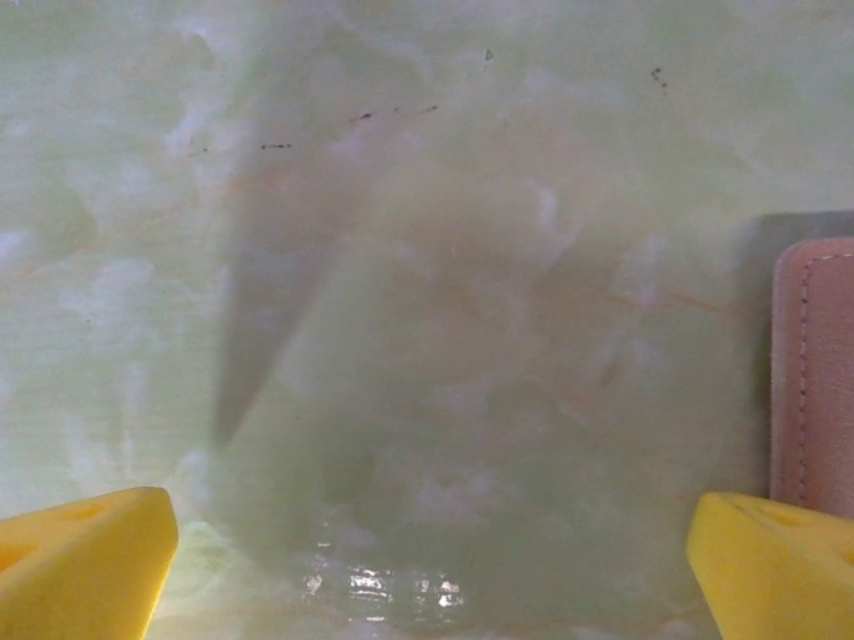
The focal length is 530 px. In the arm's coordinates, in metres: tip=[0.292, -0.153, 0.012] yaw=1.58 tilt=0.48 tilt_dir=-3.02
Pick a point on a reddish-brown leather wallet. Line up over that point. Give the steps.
Reddish-brown leather wallet: at (814, 274)
Spot straight below the gripper: (433, 481)
Offset right in the image: about 0.065 m
Offset up in the image: about 0.038 m
Image right, in the arm's axes = (cos(yaw), sin(yaw)) = (cos(1.58), sin(1.58)) = (-0.009, 1.000)
Image up, in the arm's axes = (-sin(yaw), cos(yaw)) = (-1.000, -0.009)
Move = offset right * image right + offset up * image up = 0.065 * (-0.009, 1.000) + 0.038 * (-1.000, -0.009) = (-0.039, 0.065) m
Target = tip + move = (0.292, -0.153) + (-0.039, 0.065) = (0.253, -0.088) m
Length of the move = sqrt((-0.039)^2 + 0.065^2) = 0.076 m
Already lined up (within 0.02 m)? 0.076 >= 0.02, so no
